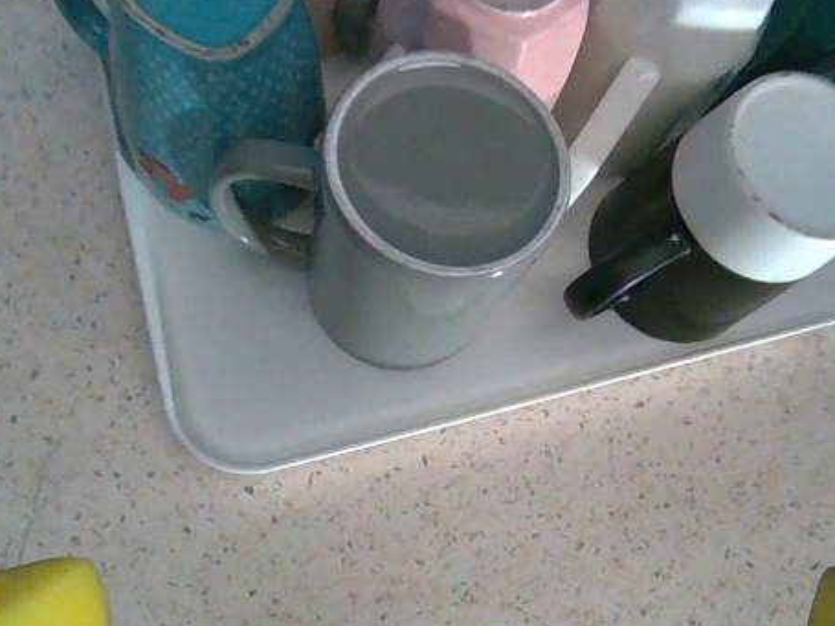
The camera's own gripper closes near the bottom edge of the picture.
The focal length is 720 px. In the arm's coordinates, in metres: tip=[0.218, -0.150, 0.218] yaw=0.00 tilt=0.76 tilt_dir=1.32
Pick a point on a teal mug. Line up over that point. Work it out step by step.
Teal mug: at (202, 41)
Where the gripper would land: (340, 552)
Offset right in the image ≈ -0.056 m
Offset up in the image ≈ 0.152 m
Image right, in the arm's axes = (cos(yaw), sin(yaw)) = (cos(0.00), sin(0.00)) = (1.000, 0.000)
Image up, in the arm's axes = (-sin(yaw), cos(yaw)) = (0.000, 1.000)
Move = offset right * image right + offset up * image up = -0.056 * (1.000, 0.000) + 0.152 * (0.000, 1.000) = (-0.056, 0.152) m
New position = tip + move = (0.218, -0.150) + (-0.056, 0.152) = (0.162, 0.002) m
Length of the move = sqrt((-0.056)^2 + 0.152^2) = 0.162 m
Lined up before the move (within 0.02 m)? 0.162 >= 0.02, so no
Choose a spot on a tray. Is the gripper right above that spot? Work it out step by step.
Tray: at (259, 393)
Where the gripper would land: (340, 552)
Offset right in the image ≈ -0.036 m
Offset up in the image ≈ 0.063 m
Image right, in the arm's axes = (cos(yaw), sin(yaw)) = (cos(0.00), sin(0.00)) = (1.000, 0.000)
Image up, in the arm's axes = (-sin(yaw), cos(yaw)) = (0.000, 1.000)
Move = offset right * image right + offset up * image up = -0.036 * (1.000, 0.000) + 0.063 * (0.000, 1.000) = (-0.036, 0.063) m
New position = tip + move = (0.218, -0.150) + (-0.036, 0.063) = (0.182, -0.087) m
Length of the move = sqrt((-0.036)^2 + 0.063^2) = 0.073 m
Lined up (within 0.02 m)? 0.073 >= 0.02, so no
